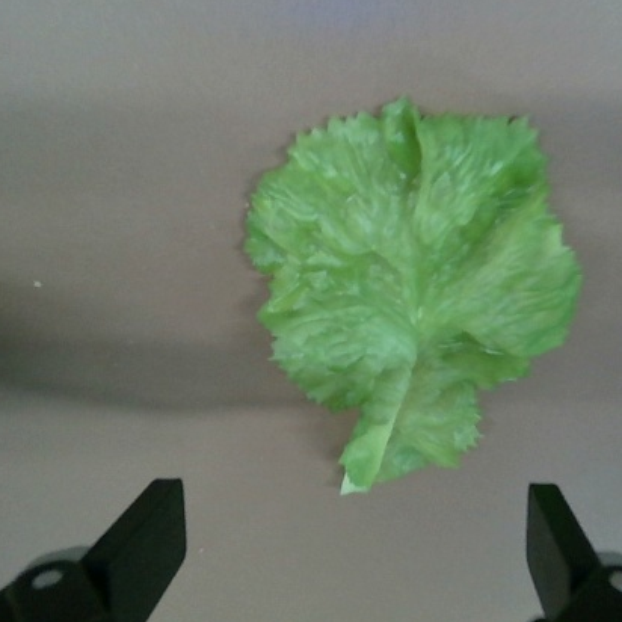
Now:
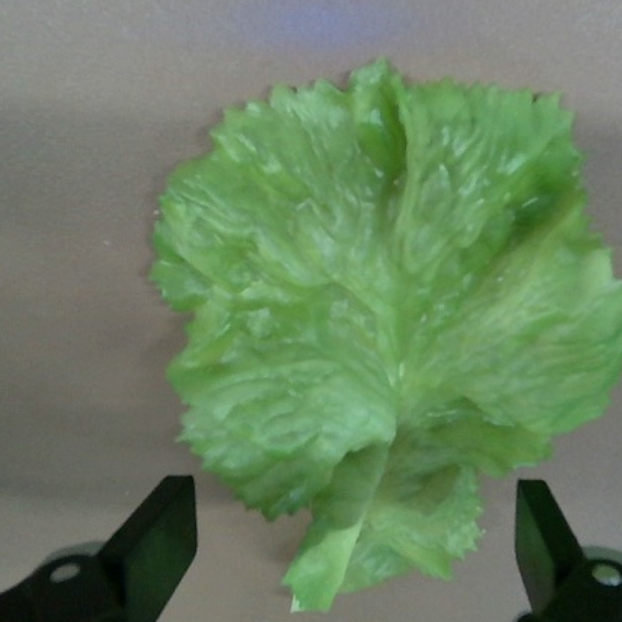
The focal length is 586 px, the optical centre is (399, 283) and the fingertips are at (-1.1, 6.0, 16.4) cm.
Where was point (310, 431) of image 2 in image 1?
[358, 353]
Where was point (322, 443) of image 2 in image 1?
[367, 361]
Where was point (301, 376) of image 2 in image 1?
[351, 317]
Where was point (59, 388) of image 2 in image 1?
[177, 330]
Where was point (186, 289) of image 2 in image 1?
[269, 258]
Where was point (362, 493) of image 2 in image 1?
[394, 400]
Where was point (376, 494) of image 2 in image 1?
[403, 405]
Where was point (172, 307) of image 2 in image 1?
[260, 271]
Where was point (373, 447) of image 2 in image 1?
[401, 367]
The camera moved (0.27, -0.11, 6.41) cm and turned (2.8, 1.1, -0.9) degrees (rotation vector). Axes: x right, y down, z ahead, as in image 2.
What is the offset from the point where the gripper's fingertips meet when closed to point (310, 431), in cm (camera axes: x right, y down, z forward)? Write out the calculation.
In image 1: (358, 353)
Lens distortion: small
Corrected for the turn = (358, 353) rotated by (-2.8, -1.1, 0.9) degrees = (345, 382)
Disparity in y = 382 - 431 = -49 px
Pixels from centre = 382 - 283 = 99 px
Depth = (focal length * move down - pixels from centre * move ahead) / disparity = (586 * (-0.11) - 99 * 6.41) / (-49) = (-64.46 - 634.59) / (-49) = -699.05 / (-49) = 14.3 cm
Right of the camera = (x - centre x) * depth / focal length = (310 - 399) * 14.3 / 586 = -2.2 cm
Down from the camera = (y - centre y) * depth / focal length = (431 - 283) * 14.3 / 586 = 3.6 cm
Offset = (right, down, depth) - fingertips = (-2.2, 3.6, 14.3) - (-1.1, 6.0, 16.4) = (-1.1, -2.4, -2.1) cm
Between the fingers? no
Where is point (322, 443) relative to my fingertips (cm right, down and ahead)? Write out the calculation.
In image 1: (367, 361)
Lens distortion: small
Corrected for the turn = (367, 361) rotated by (-2.8, -1.1, 0.9) degrees = (354, 390)
Disparity in y = 390 - 443 = -53 px
Pixels from centre = 390 - 283 = 107 px
Depth = (focal length * move down - pixels from centre * move ahead) / disparity = (586 * (-0.11) - 107 * 6.41) / (-53) = (-64.46 - 685.87) / (-53) = -750.33 / (-53) = 14.2 cm
Right of the camera = (x - centre x) * depth / focal length = (322 - 399) * 14.2 / 586 = -1.9 cm
Down from the camera = (y - centre y) * depth / focal length = (443 - 283) * 14.2 / 586 = 3.9 cm
Offset = (right, down, depth) - fingertips = (-1.9, 3.9, 14.2) - (-1.1, 6.0, 16.4) = (-0.8, -2.1, -2.2) cm
Between the fingers? no
